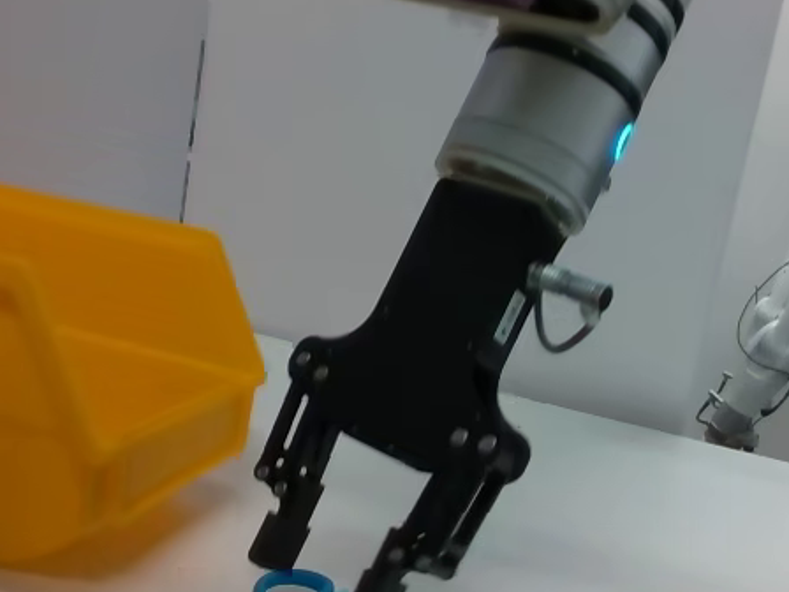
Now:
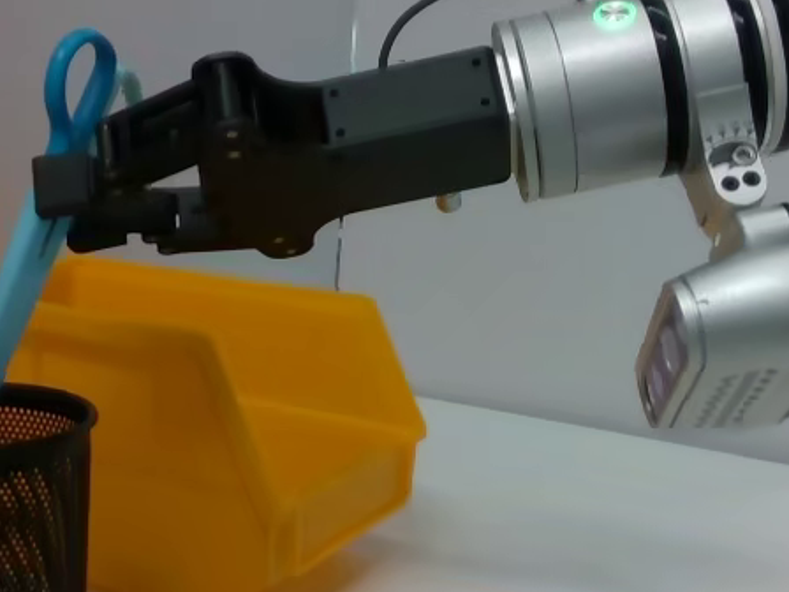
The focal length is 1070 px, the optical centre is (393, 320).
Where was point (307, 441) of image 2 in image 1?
[137, 380]
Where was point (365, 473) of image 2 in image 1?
[197, 418]
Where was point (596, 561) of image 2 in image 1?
hidden
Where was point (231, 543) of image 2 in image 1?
[44, 489]
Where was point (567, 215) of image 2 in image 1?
[425, 160]
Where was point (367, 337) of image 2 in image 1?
[208, 274]
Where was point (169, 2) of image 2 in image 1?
out of view
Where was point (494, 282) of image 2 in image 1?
[346, 223]
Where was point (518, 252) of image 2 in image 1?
[373, 194]
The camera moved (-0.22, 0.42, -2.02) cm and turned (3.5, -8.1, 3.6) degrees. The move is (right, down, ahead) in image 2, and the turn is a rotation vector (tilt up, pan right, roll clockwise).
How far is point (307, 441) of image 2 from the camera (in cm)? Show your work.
In image 1: (137, 380)
Lens distortion: small
Without the rotation = (137, 380) rotated by (-3.5, 8.1, -3.6) degrees = (298, 455)
Shift in y = 455 - 441 = 14 px
Pixels from centre = 455 - 320 = 135 px
Depth = (focal length * move down - pixels from centre * move ahead) / shift = (1070 * 0.42 - 135 * (-2.02)) / 14 = (449.4 - (-272.7)) / 14 = 722.1 / 14 = 51.6 cm
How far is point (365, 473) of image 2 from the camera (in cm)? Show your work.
In image 1: (197, 418)
Lens distortion: small
Without the rotation = (197, 418) rotated by (-3.5, 8.1, -3.6) degrees = (358, 490)
Shift in y = 490 - 473 = 17 px
Pixels from centre = 490 - 320 = 170 px
Depth = (focal length * move down - pixels from centre * move ahead) / shift = (1070 * 0.42 - 170 * (-2.02)) / 17 = (449.4 - (-343.4)) / 17 = 792.8 / 17 = 46.6 cm
